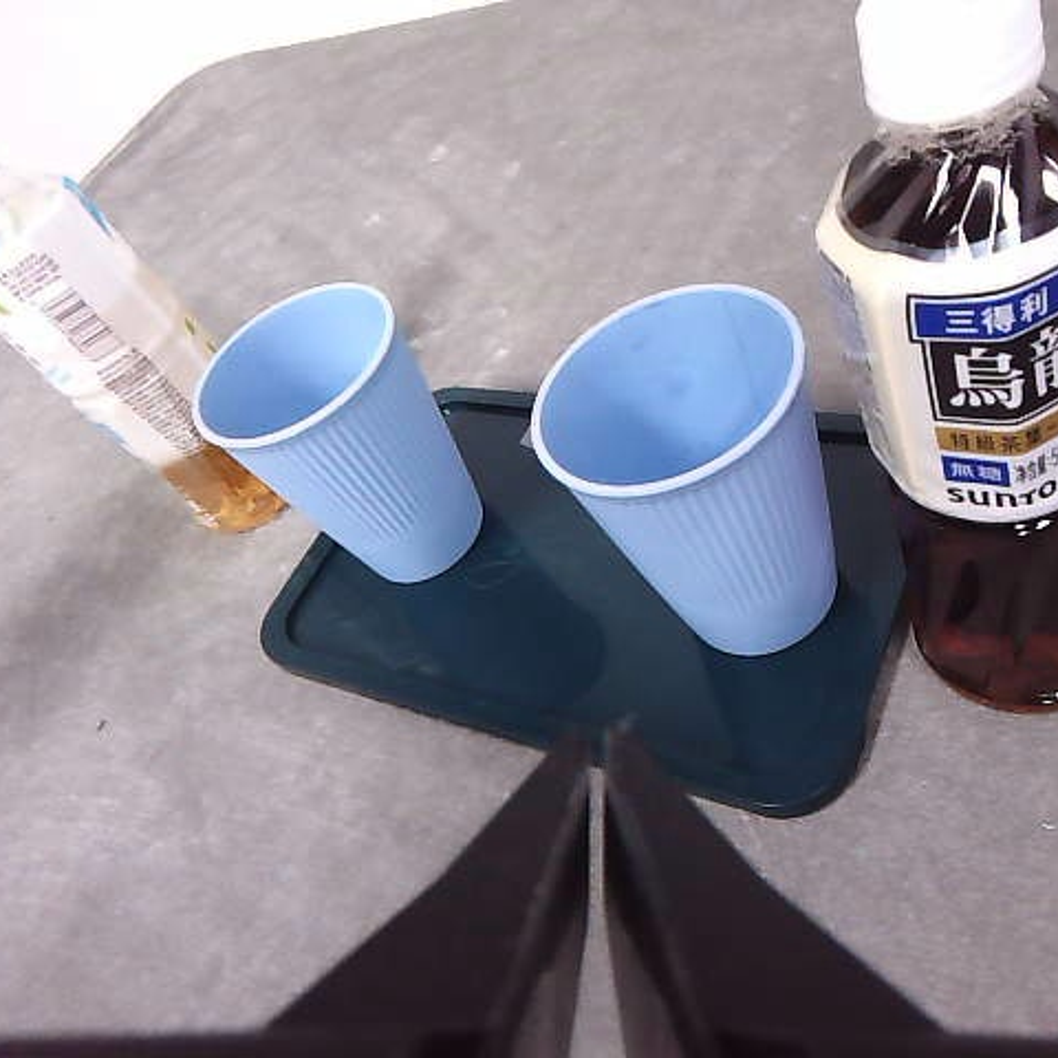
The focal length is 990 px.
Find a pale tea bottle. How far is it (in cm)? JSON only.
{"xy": [84, 331], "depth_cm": 37.9}
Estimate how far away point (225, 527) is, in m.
0.474
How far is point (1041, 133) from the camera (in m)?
0.177
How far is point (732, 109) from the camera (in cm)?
53.8
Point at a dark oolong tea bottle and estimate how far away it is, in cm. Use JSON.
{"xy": [997, 355], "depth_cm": 19.1}
